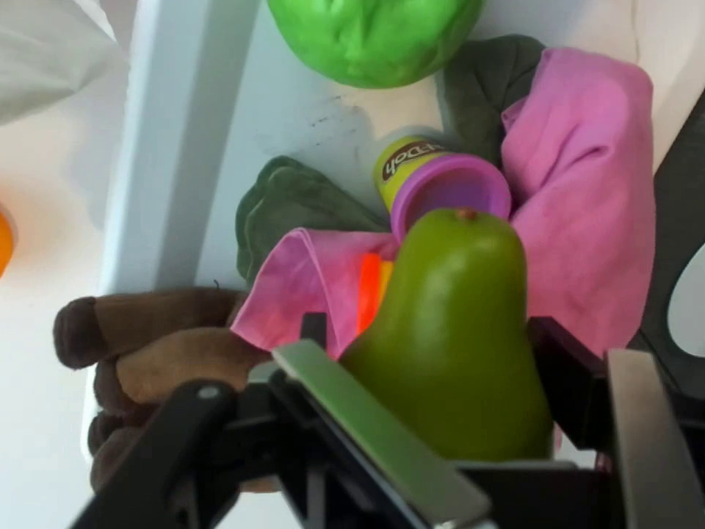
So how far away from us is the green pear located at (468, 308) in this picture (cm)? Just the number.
13.8
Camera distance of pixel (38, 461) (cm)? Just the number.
49.5
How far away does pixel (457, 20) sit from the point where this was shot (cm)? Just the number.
18.2
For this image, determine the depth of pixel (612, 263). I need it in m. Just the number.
0.234
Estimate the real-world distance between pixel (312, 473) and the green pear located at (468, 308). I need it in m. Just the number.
0.058
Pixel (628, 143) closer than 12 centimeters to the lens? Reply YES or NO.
NO.
